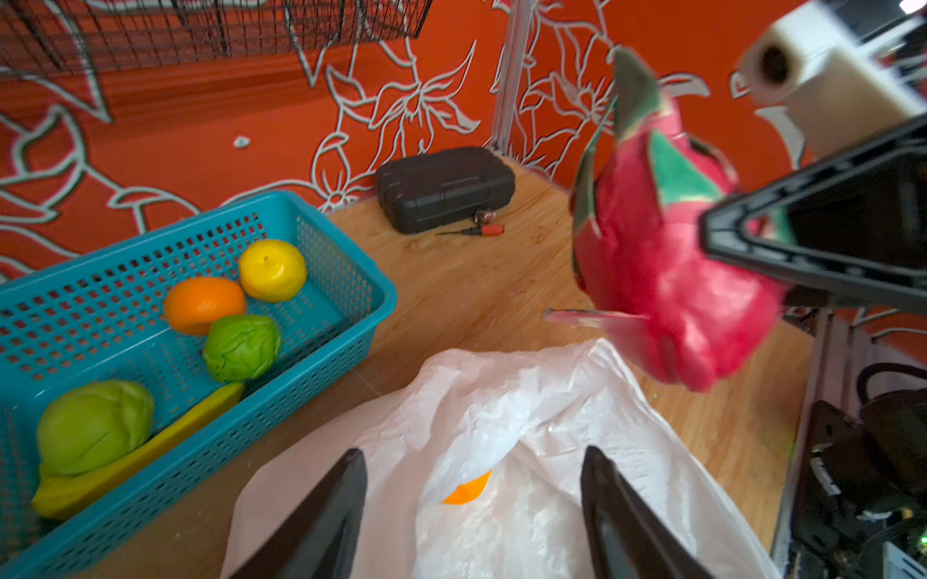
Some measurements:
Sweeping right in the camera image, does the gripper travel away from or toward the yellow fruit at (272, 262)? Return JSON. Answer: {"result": "away from"}
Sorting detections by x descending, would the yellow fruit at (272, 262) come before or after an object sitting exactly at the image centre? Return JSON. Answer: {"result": "after"}
